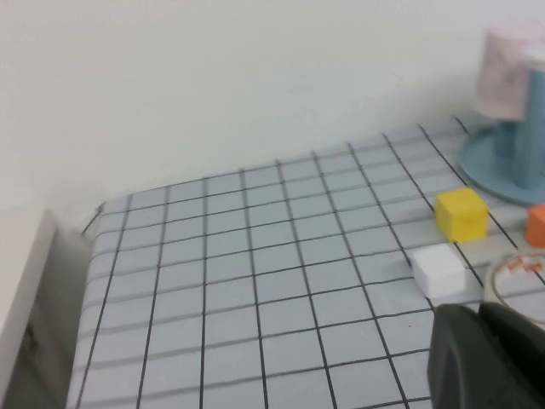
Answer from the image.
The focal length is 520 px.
the white cube at pixel (438, 267), width
4.2 centimeters.
